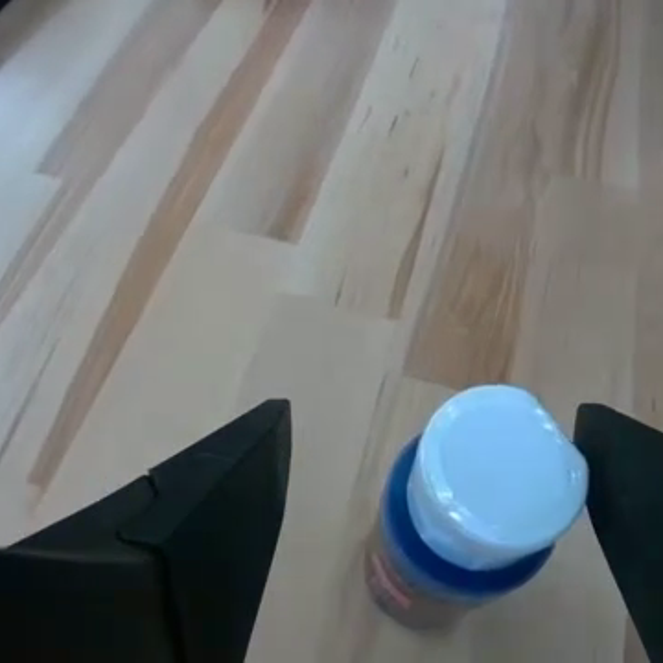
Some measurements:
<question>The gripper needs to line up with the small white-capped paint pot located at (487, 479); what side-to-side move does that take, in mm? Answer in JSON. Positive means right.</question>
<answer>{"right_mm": 6}</answer>
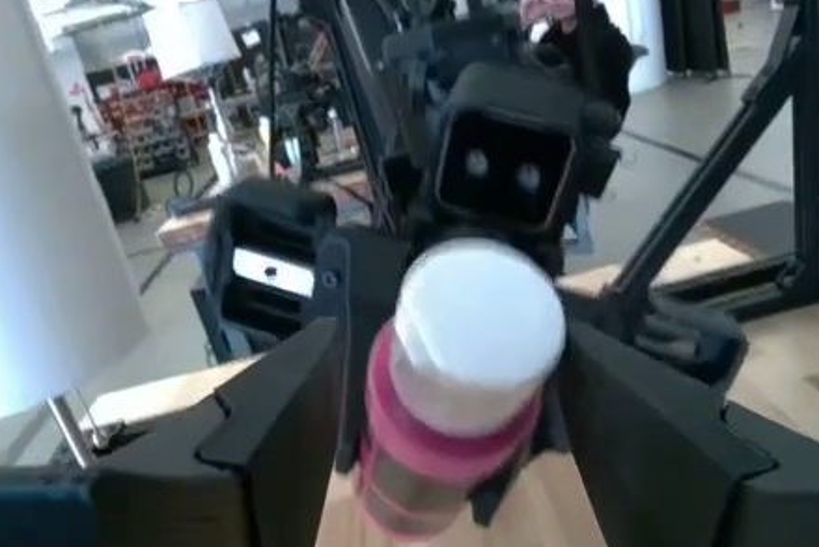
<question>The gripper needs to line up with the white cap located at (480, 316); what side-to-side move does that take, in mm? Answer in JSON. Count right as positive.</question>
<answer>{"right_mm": 3}</answer>
